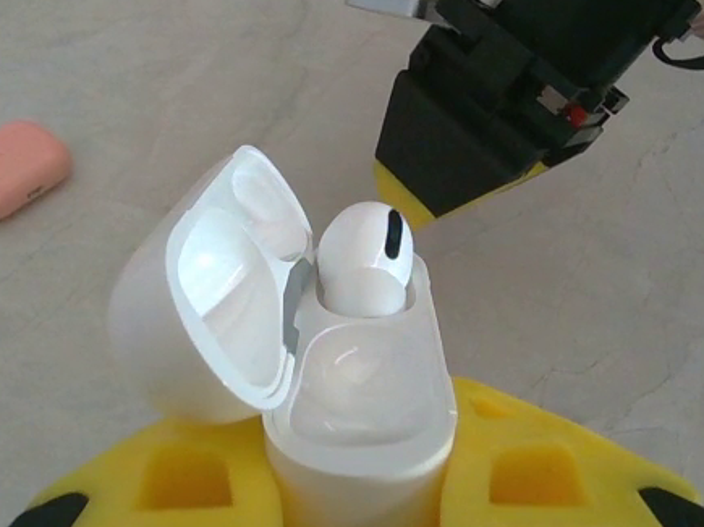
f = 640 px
Which one is deeper in the image, the lid at (214, 348) or the pink case at (13, 164)?
pink case
What width must the gripper clear to close on the white earbud at (366, 251), in meters?
0.015
Not the pixel distance, the real one: how far is the pink case at (13, 164) from the white earbud at (366, 251), in meters?
0.281
